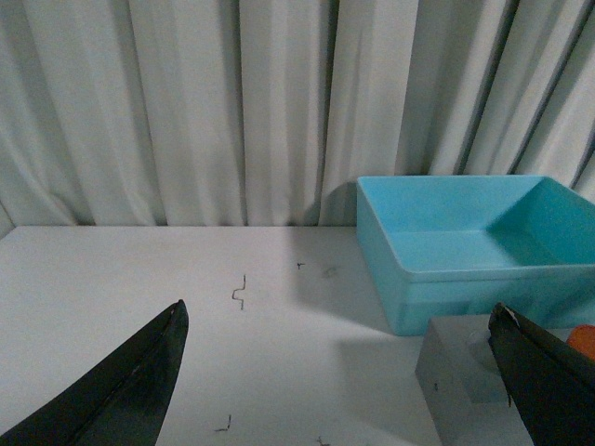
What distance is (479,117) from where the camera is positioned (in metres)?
0.545

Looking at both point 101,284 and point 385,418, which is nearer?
point 385,418

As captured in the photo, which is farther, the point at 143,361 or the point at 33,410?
the point at 33,410

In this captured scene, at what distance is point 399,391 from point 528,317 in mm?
184

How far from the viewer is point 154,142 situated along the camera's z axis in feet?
1.746

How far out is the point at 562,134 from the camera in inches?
21.68

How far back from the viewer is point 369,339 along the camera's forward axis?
0.427 meters

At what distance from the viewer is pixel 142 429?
78 mm

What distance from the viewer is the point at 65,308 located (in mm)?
466

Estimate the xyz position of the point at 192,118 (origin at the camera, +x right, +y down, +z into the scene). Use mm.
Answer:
(-145, -153, 515)

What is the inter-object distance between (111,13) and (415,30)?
37.8cm

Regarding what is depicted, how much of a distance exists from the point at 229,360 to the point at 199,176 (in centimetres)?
29.0

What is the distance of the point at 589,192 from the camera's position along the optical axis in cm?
61.7

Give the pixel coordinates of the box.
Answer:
(465,269)

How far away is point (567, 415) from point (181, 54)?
0.510 m

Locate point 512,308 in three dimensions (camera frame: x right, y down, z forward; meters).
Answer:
(0.241, 0.090, 0.411)

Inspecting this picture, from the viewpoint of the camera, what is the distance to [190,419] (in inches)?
13.46

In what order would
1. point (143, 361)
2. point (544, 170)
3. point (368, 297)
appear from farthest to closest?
point (544, 170)
point (368, 297)
point (143, 361)

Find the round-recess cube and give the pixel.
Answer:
(465, 372)
